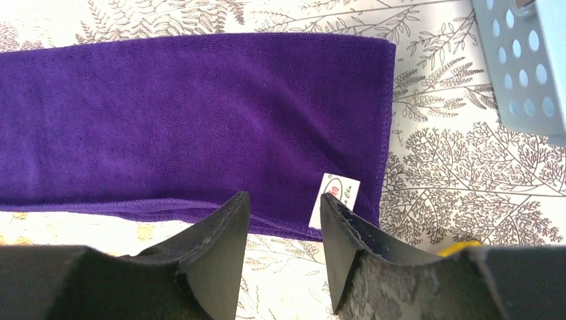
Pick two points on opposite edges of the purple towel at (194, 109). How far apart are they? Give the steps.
True size ≈ 14.1 cm
Edge pixels: (189, 221), (198, 36)
Size in the image = √((198 − 189)² + (221 − 36)²) = 185 px
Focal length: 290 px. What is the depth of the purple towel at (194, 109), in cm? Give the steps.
Distance from the camera = focal length × true size ÷ size in the image = 290 × 14.1 ÷ 185 = 22.1 cm
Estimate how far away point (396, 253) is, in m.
0.071
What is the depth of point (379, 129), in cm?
18.8
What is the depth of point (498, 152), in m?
0.181
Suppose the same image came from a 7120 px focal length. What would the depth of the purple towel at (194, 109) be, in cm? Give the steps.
Distance from the camera = focal length × true size ÷ size in the image = 7120 × 14.1 ÷ 185 = 542.7 cm
